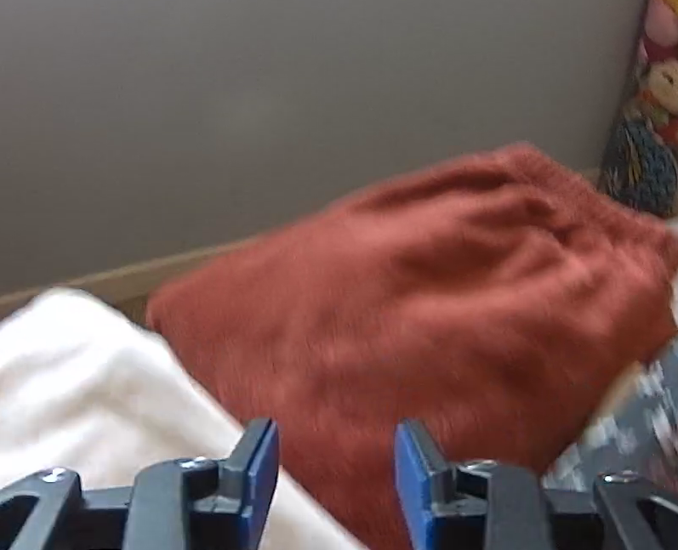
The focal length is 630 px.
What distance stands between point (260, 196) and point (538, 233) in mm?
987

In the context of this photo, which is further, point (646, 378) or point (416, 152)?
point (416, 152)

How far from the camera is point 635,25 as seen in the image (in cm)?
154.5

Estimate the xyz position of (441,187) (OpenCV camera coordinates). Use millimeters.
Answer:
(65, -56, 403)

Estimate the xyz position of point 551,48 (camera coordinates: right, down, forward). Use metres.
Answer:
(0.527, -0.563, 1.455)

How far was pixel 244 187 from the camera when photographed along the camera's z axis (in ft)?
4.175

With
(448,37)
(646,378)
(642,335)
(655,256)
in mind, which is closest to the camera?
(646,378)

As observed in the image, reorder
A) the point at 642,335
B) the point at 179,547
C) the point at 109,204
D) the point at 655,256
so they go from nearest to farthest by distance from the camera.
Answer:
1. the point at 179,547
2. the point at 642,335
3. the point at 655,256
4. the point at 109,204

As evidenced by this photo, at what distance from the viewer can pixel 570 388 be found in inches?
11.07

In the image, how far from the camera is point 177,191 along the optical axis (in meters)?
1.202

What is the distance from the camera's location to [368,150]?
1.368 meters

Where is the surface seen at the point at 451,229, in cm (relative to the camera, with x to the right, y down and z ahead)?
(6.1, -2.5, 34.5)

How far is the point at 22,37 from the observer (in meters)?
0.894

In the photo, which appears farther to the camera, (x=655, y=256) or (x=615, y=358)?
(x=655, y=256)

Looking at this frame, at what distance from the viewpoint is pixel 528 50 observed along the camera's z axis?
142.6 centimetres

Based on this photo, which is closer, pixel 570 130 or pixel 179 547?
pixel 179 547

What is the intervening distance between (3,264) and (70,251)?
13.5 centimetres

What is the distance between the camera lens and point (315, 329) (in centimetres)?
31.0

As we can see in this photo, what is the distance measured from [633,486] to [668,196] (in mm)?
1801

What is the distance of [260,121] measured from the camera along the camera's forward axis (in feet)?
3.966

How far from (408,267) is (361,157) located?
1.075 m

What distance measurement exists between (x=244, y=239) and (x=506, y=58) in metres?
0.738

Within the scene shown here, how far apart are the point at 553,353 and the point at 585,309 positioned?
38 mm
